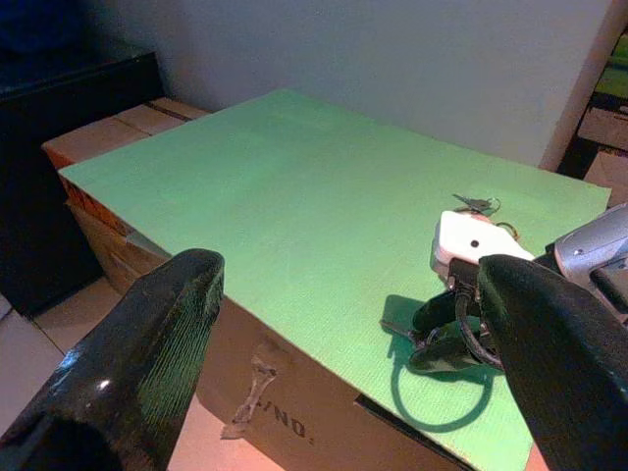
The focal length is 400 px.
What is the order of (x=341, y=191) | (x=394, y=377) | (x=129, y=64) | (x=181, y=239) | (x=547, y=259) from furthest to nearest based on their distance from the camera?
1. (x=129, y=64)
2. (x=341, y=191)
3. (x=181, y=239)
4. (x=394, y=377)
5. (x=547, y=259)

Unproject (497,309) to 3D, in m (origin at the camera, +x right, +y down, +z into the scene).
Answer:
(0.040, 0.016, 0.090)

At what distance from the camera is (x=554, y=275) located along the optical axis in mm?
83

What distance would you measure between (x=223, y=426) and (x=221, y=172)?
0.527 metres

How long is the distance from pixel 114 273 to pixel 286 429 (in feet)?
1.909

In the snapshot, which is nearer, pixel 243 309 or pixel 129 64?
pixel 243 309

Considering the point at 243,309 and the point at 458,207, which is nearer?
the point at 243,309

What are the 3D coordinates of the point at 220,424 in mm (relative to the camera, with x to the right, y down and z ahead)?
(-196, 365, 789)

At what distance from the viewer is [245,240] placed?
1.427ft

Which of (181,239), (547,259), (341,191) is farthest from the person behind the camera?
(341,191)

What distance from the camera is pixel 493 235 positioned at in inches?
10.23

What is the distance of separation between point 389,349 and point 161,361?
0.980 feet

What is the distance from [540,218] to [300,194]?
0.302 m

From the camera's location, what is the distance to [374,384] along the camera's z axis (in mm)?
319

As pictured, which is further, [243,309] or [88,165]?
[88,165]

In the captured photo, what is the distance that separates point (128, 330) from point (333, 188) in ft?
1.532

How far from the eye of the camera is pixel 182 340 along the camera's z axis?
0.073 meters

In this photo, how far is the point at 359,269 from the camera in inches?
16.21

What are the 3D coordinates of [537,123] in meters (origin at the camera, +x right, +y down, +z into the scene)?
(0.310, -0.167, 0.562)

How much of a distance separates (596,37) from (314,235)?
1.380 ft

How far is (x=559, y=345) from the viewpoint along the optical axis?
69mm

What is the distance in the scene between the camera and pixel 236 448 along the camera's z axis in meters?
0.759

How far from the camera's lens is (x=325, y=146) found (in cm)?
60.7
